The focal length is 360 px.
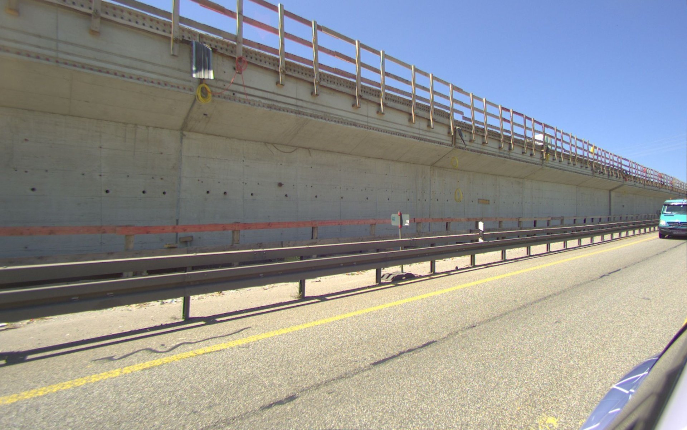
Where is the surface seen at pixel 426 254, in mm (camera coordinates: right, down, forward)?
(2036, 976, 8253)

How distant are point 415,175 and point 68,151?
11.4m

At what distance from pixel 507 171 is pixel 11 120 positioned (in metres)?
19.9

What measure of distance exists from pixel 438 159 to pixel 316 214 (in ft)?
21.8

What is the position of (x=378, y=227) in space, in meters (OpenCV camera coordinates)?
(1.47, 0.59, 13.16)

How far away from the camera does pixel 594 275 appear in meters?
8.47

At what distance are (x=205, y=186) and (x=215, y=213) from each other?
69 centimetres

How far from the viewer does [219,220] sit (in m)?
9.27

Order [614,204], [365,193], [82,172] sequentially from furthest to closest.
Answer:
[614,204]
[365,193]
[82,172]

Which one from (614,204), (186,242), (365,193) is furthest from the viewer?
(614,204)

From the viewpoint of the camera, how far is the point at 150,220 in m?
8.19

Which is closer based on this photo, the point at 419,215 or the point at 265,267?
the point at 265,267

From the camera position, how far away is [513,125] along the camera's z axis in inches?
698

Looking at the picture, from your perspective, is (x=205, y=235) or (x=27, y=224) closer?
(x=27, y=224)

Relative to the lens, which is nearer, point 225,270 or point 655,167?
point 225,270

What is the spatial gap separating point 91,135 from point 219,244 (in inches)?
143

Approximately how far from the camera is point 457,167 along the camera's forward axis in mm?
16598

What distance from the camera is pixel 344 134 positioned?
11097mm

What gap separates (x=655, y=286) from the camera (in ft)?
23.6

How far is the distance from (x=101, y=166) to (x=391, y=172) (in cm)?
932

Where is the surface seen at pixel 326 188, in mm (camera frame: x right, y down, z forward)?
(-415, -691, 11552)

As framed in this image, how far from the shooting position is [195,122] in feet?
28.2

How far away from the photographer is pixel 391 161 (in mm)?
13647
